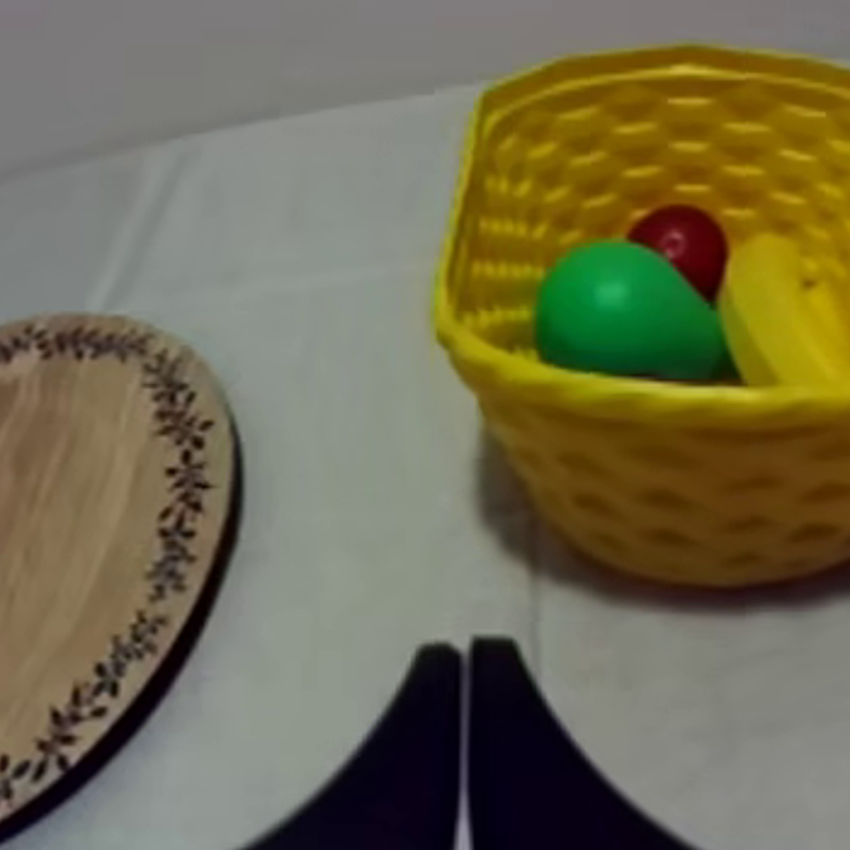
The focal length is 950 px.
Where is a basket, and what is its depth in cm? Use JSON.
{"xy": [724, 499], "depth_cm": 26.3}
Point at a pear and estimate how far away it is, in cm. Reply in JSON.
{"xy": [625, 312], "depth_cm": 33.6}
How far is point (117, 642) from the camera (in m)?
0.311
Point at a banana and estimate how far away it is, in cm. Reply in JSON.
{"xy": [778, 312], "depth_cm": 37.4}
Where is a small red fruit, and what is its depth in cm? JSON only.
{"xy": [686, 241], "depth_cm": 38.4}
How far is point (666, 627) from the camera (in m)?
0.304
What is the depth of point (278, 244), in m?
0.490
